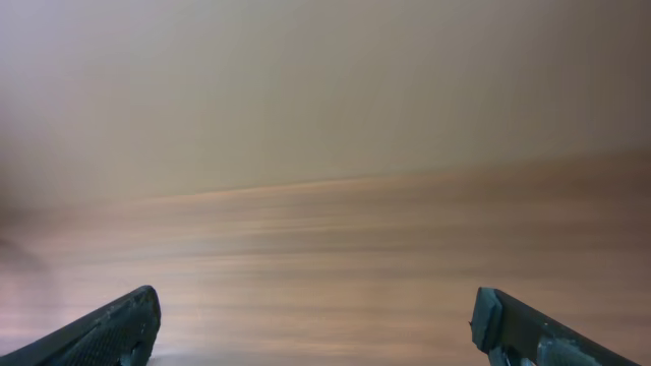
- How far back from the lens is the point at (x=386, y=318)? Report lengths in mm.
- 323 millimetres
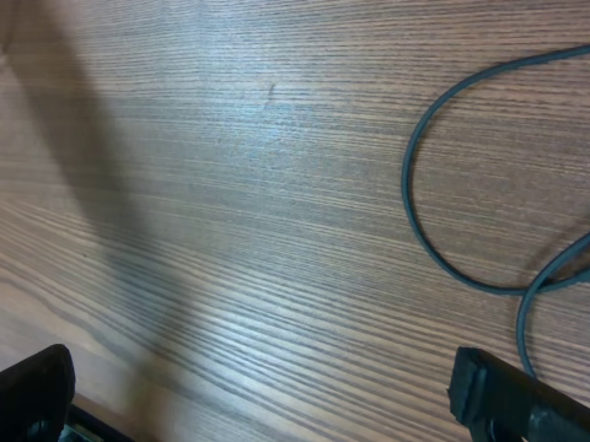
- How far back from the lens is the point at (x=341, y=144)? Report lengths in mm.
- 263 millimetres
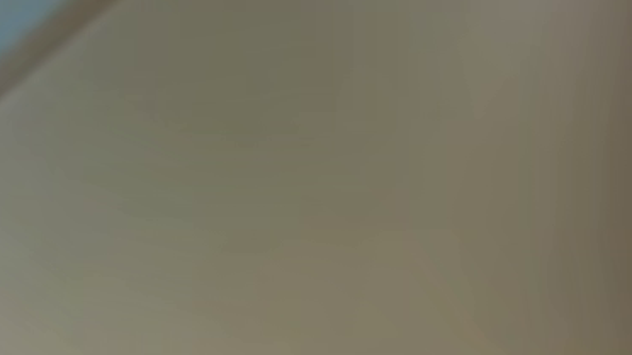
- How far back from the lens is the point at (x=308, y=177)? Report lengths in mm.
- 577 millimetres
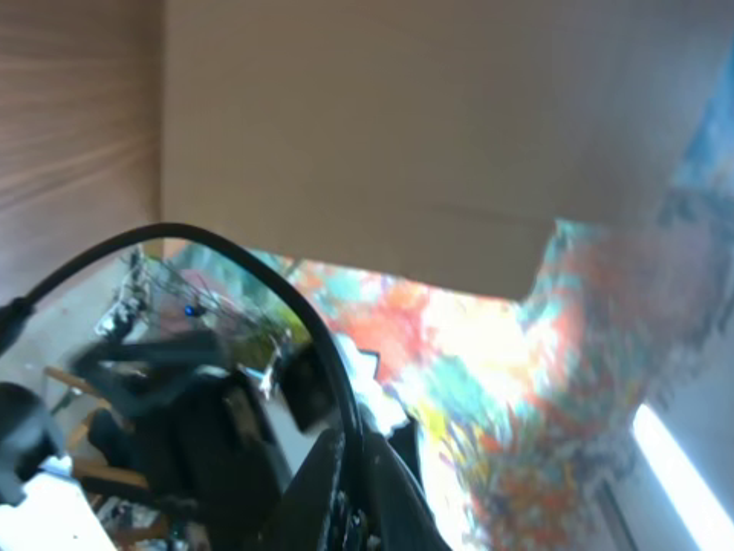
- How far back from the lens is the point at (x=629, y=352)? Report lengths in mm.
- 2526 millimetres
